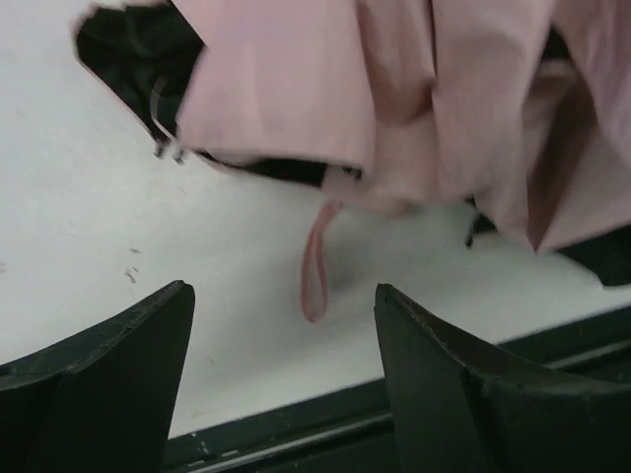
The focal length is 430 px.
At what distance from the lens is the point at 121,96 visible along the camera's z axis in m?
0.240

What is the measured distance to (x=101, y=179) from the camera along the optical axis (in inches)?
9.80

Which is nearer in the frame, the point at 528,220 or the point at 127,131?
the point at 528,220

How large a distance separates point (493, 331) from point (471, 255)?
0.049 meters

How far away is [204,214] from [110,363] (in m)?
0.175

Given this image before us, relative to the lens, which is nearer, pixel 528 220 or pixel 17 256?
pixel 528 220

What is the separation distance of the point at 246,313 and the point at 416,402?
17.7 cm

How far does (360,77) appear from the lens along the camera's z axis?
0.462 feet

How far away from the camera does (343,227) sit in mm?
255

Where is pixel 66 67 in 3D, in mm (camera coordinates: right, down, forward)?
(-145, -99, 241)

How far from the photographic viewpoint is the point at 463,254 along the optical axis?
0.258 m

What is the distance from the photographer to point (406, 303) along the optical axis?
4.68 inches

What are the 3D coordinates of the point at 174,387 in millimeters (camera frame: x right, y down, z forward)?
(-43, 45, 125)

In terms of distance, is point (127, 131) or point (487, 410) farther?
point (127, 131)

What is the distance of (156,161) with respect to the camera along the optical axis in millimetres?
248

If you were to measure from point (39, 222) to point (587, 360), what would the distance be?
13.68 inches

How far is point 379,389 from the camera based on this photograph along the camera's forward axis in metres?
0.268
